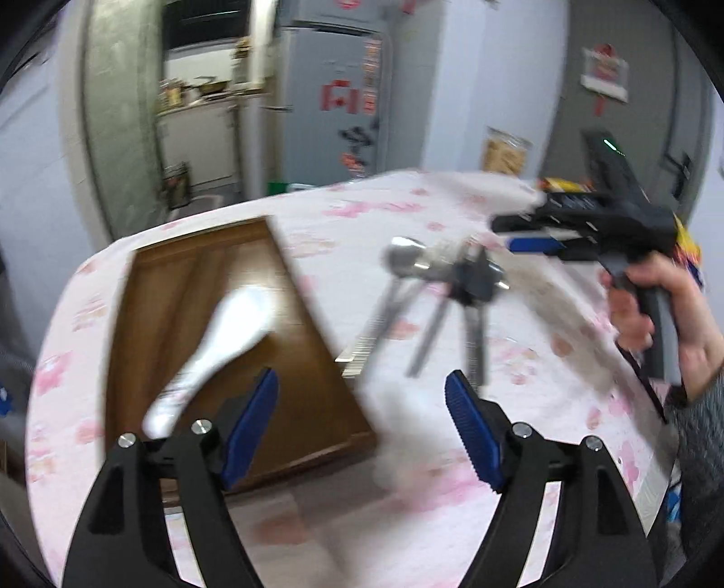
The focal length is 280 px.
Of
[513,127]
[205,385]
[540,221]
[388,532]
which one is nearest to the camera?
[388,532]

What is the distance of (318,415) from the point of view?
0.534 ft

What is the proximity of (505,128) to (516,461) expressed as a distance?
130.1cm

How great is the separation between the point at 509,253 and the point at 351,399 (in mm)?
321

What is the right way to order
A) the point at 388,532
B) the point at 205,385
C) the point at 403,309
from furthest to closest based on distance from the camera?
the point at 403,309
the point at 205,385
the point at 388,532

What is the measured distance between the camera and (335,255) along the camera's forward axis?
1.013 ft

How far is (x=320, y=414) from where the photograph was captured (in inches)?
6.42

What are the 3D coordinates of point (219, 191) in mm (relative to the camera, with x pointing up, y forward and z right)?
(839, 1849, -1088)

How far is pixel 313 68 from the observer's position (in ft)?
2.230

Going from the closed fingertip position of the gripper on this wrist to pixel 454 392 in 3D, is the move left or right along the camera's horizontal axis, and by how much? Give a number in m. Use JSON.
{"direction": "right", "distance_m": 0.039}

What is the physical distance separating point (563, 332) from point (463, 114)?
915 mm

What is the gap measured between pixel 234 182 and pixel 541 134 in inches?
85.56

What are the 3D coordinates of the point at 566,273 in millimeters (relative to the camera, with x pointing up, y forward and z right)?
(37, 315, 295)

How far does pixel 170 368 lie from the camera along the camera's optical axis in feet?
0.560

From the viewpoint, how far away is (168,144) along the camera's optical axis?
148.1 centimetres

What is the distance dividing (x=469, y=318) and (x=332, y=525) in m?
0.210

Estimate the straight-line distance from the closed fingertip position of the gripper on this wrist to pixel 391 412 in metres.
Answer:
0.068

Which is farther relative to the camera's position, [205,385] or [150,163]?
[150,163]

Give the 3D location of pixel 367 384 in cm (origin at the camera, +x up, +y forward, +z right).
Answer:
(-6.1, 19.4, 0.6)

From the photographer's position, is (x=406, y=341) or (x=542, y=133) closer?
(x=406, y=341)

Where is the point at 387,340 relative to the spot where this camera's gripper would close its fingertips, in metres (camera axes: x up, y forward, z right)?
(0.001, 0.094, 0.023)

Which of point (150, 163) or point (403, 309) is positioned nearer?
point (403, 309)

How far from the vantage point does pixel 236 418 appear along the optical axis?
0.077 metres

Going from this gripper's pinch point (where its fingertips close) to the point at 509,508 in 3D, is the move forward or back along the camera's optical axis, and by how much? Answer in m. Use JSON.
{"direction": "back", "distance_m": 0.088}

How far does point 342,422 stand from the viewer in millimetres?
159

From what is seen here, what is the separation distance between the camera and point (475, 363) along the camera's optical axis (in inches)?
8.36

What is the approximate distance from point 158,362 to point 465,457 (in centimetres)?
23.4
